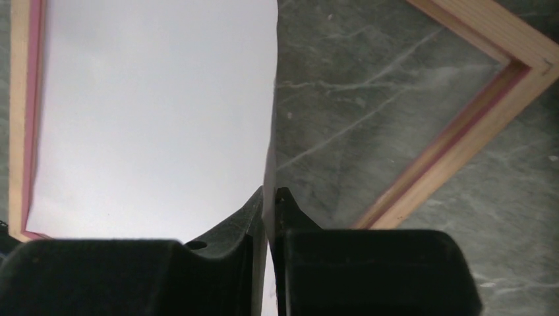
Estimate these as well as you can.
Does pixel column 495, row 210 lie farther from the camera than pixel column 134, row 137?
no

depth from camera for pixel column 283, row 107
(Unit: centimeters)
about 22.4cm

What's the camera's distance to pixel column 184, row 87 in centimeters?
about 23.3cm

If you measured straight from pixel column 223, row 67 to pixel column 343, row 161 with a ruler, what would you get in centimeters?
about 12.1cm

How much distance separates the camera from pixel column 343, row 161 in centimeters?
about 23.5cm

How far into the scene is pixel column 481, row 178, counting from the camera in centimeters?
about 21.9cm

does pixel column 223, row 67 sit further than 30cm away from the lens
no

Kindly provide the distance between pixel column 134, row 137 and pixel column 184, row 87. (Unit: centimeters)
about 7.7cm

